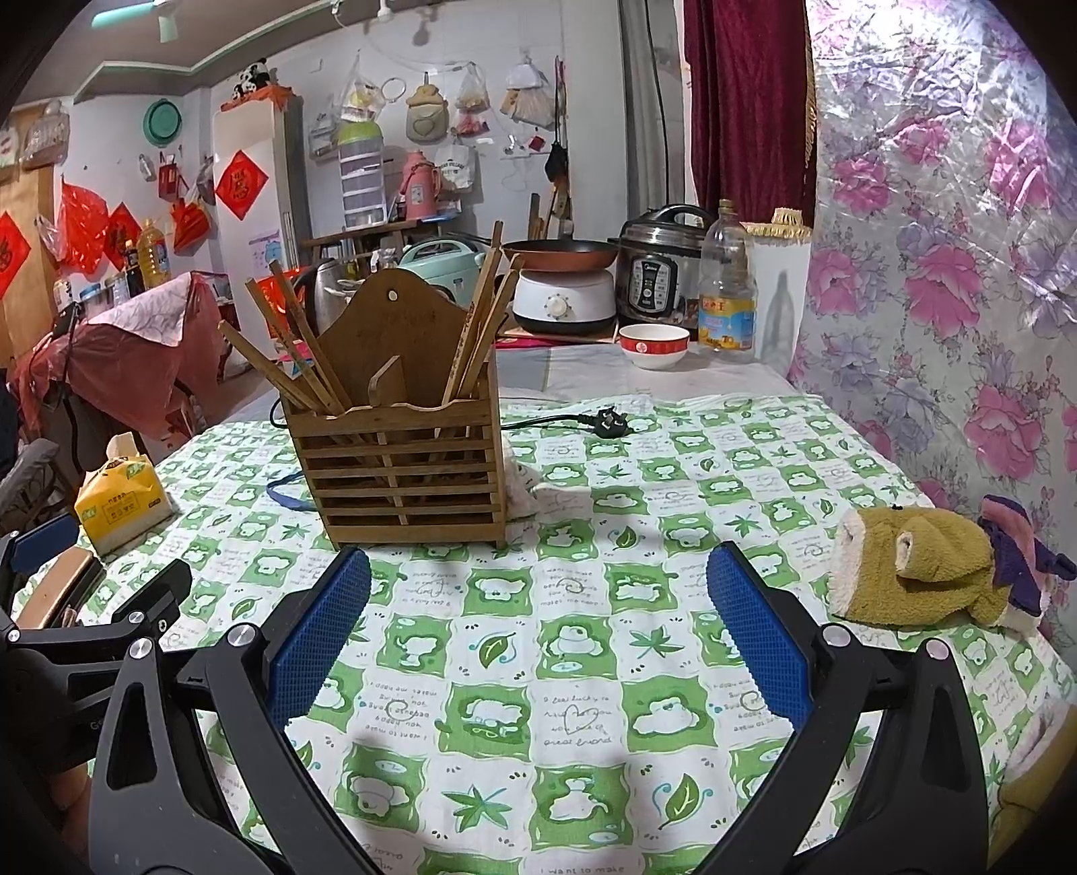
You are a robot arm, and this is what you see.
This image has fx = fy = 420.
Quick one: is the bowl @ (652, 347) under 230 mm wide?

Yes.

Can you estimate how far the slatted wooden holder @ (387, 484) is from the bowl @ (652, 347) in millimeters?

The distance is about 484 mm.

What's the camera depth reading for the yellow-brown plush toy @ (876, 554) in millimeters?

Approximately 190 mm.

